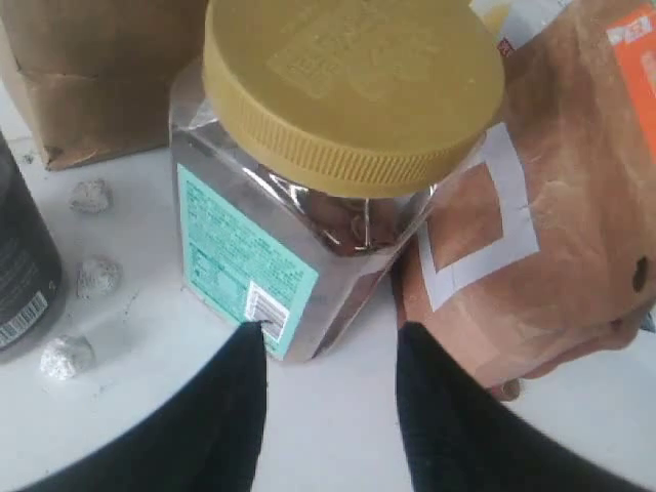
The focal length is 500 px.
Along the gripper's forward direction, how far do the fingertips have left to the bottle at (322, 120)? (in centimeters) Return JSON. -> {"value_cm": 3.7}
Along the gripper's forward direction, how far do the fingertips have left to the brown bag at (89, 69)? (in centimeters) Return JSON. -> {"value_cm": 13.2}
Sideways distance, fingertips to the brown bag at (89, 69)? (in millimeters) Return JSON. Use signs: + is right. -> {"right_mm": -105}
